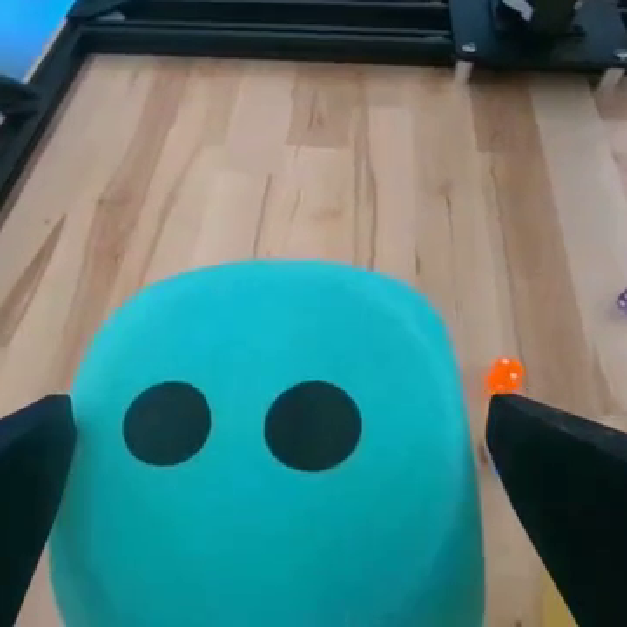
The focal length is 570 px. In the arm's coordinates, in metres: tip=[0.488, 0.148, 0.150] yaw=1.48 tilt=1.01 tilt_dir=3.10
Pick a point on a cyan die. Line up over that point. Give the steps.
Cyan die: pixel (276, 434)
Going straight down, the gripper lands at: (288, 416)
Error right in the image ≈ -0.003 m
Error up in the image ≈ -0.004 m
Image right, in the arm's axes = (cos(yaw), sin(yaw)) = (cos(1.48), sin(1.48)) = (0.091, 0.996)
Image up, in the arm's axes = (-sin(yaw), cos(yaw)) = (-0.996, 0.091)
Move = error right × image right + error up × image up = -0.003 × (0.091, 0.996) + (-0.004) × (-0.996, 0.091) = (0.004, -0.003) m
Goal = tip + move = (0.488, 0.148) + (0.004, -0.003) = (0.492, 0.145) m
Distance to move = √(0.004² + (-0.003)²) = 0.005 m
Lined up to begin with (within 0.02 m)? 0.005 < 0.02, so yes
